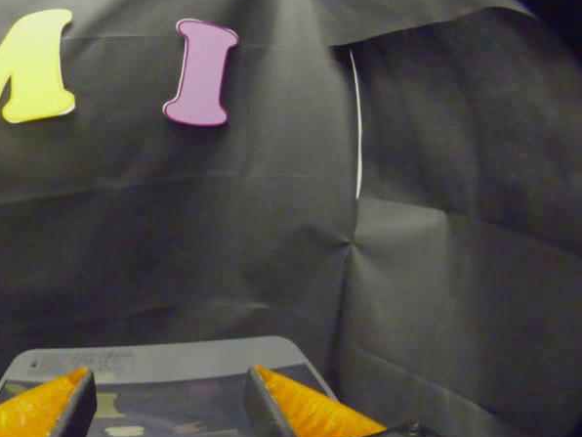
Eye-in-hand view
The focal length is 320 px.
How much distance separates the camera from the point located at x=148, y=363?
11.0 inches
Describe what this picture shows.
Two orange-and-dark gripper fingers are in front of a grey-rimmed object with a dark, shiny top, with a creased black sheet bearing a yellow and a purple cutout behind it.
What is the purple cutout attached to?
It is on the black, creased sheet in the background.
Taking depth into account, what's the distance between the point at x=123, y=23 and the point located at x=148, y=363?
28.1 inches
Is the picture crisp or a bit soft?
It is a bit soft and grainy, with fine details smudged.
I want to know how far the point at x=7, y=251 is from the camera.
17.9 inches
